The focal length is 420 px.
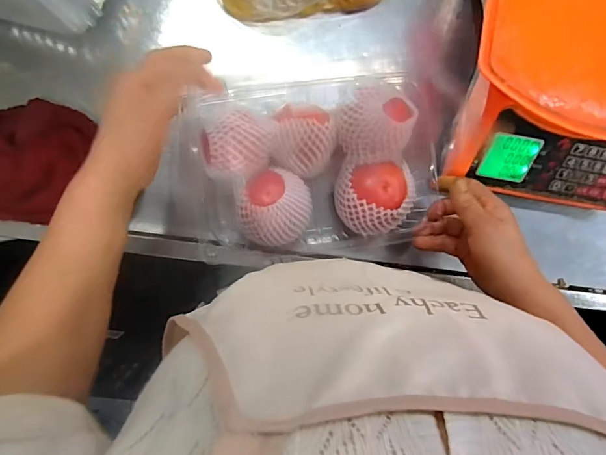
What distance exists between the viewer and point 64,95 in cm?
47.7

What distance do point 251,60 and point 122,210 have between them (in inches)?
10.64

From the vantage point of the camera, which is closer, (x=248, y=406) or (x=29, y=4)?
(x=248, y=406)

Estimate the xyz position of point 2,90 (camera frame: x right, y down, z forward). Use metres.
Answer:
(-0.341, -0.156, 0.475)

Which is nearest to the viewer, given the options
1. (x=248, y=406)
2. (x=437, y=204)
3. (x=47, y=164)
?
(x=248, y=406)

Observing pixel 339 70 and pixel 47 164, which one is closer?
pixel 47 164

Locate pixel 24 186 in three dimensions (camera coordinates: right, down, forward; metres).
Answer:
(-0.270, -0.040, 0.406)

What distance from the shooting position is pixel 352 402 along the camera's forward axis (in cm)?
19.1

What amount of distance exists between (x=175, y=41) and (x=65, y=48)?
0.425ft

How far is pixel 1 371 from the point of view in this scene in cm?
29.1

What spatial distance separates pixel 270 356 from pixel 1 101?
1.514 ft

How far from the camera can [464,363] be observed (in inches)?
8.24

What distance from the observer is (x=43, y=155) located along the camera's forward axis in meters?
0.417

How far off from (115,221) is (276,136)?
0.595 feet

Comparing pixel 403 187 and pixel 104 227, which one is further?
pixel 403 187

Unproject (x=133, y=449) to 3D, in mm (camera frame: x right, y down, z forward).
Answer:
(-77, 101, 189)

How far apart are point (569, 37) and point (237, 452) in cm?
47.9

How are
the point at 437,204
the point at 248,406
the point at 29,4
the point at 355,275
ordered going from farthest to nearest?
the point at 437,204, the point at 29,4, the point at 355,275, the point at 248,406

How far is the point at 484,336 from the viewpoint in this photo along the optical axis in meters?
0.226

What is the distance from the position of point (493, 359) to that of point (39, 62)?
0.567m

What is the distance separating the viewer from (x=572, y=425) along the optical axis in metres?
0.190

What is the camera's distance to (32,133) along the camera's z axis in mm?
433

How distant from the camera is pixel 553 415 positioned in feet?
0.629
